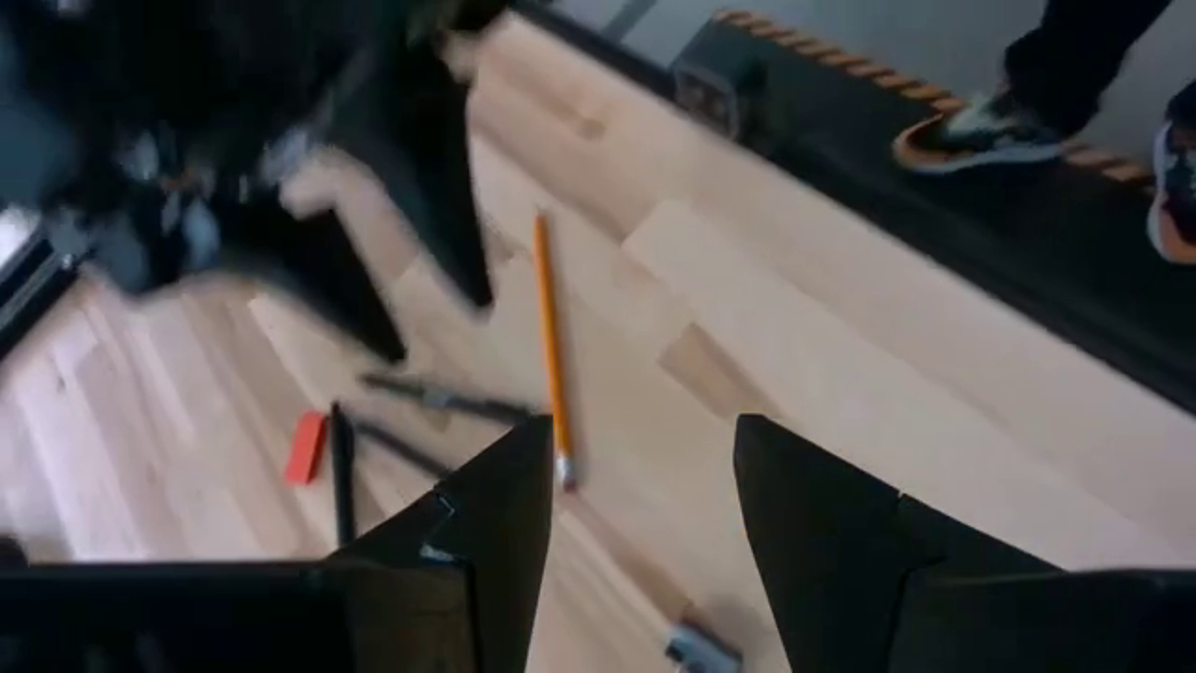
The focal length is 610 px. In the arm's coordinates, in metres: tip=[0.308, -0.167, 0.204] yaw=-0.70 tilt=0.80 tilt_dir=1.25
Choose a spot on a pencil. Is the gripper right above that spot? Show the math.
Pencil: pixel (542, 262)
Spot straight below the gripper: (782, 532)
Offset right in the picture: about -0.131 m
Offset up in the picture: about 0.169 m
Picture right, in the arm's axes = (cos(yaw), sin(yaw)) = (cos(-0.70), sin(-0.70)) = (0.765, -0.644)
Picture up, in the arm's axes = (-sin(yaw), cos(yaw)) = (0.644, 0.765)
Move = offset right * picture right + offset up * picture up = -0.131 * (0.765, -0.644) + 0.169 * (0.644, 0.765) = (0.009, 0.214) m
Target = tip + move = (0.308, -0.167) + (0.009, 0.214) = (0.317, 0.047) m
Length of the move = sqrt(0.009^2 + 0.214^2) = 0.214 m
Lined up (within 0.02 m)? 0.214 >= 0.02, so no
